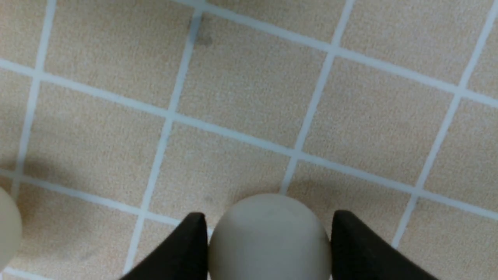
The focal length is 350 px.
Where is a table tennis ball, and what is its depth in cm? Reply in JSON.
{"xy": [269, 245], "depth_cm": 10.1}
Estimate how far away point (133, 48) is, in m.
0.122
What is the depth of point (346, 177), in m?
0.133
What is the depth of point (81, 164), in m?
0.130
